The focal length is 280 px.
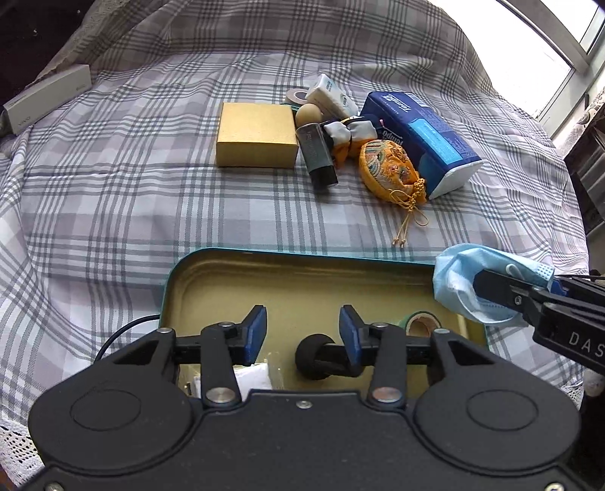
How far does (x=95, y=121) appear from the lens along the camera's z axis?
0.298 meters

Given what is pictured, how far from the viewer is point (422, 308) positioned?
268mm

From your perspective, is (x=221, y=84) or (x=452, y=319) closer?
(x=452, y=319)

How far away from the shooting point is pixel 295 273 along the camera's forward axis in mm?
254

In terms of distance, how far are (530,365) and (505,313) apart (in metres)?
0.204

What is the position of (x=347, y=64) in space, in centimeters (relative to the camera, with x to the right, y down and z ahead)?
(8.9, -38.1, 49.7)

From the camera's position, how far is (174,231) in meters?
0.246

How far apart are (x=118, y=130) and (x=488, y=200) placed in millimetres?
543

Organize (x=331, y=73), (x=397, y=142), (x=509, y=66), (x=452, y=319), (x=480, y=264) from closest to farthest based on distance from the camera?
(x=480, y=264), (x=452, y=319), (x=397, y=142), (x=331, y=73), (x=509, y=66)

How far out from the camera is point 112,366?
60 millimetres

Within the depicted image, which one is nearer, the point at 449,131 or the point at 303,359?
the point at 303,359

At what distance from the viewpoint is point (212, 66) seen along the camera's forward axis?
41.6cm

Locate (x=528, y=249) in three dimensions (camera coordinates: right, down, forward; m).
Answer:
(0.344, 0.005, 0.334)

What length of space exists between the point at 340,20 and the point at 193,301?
57.9 centimetres

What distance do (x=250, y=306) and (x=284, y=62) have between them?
46.8 centimetres

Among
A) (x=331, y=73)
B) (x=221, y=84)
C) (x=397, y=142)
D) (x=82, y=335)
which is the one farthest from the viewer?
(x=331, y=73)

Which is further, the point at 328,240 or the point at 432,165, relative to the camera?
the point at 432,165

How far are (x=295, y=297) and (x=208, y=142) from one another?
0.209 m

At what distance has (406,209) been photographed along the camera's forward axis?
29.3 centimetres

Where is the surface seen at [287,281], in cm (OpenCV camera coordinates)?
(-1.5, 3.1, 25.1)

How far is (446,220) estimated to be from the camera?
32.2 cm

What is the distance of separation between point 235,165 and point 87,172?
0.186m

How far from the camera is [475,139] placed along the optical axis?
1.511 ft
